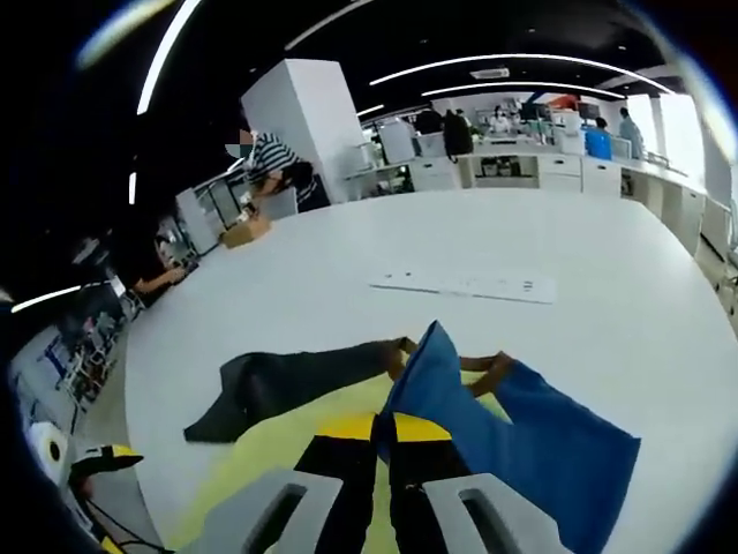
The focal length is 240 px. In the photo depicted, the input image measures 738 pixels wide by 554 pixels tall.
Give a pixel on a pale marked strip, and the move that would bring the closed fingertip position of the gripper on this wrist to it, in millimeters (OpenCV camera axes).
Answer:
(461,283), offset (118, -80, 239)

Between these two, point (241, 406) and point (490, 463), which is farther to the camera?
point (241, 406)

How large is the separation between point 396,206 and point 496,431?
0.767m

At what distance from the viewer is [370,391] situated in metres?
0.255

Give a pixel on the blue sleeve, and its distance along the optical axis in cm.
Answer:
[518,450], 15.2 cm

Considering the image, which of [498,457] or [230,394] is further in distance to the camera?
[230,394]

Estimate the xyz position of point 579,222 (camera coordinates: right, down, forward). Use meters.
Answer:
(0.476, -0.182, 0.415)

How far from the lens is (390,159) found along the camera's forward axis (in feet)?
6.885

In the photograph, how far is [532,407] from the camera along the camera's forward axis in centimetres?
17.7

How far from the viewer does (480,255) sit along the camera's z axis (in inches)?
16.30

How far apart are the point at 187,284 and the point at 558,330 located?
142.8cm

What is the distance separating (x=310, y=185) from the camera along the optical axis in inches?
59.60

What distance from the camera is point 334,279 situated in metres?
0.494

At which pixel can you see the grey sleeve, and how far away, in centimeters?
(287, 381), 29.8 centimeters

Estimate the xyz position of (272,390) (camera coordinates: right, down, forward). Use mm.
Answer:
(-139, 121, 285)

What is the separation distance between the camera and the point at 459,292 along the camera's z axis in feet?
1.153

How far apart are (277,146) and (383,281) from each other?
4.761ft

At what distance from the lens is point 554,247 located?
14.48 inches

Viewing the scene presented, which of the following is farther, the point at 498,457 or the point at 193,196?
the point at 193,196

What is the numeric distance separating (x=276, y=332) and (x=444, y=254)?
343 millimetres
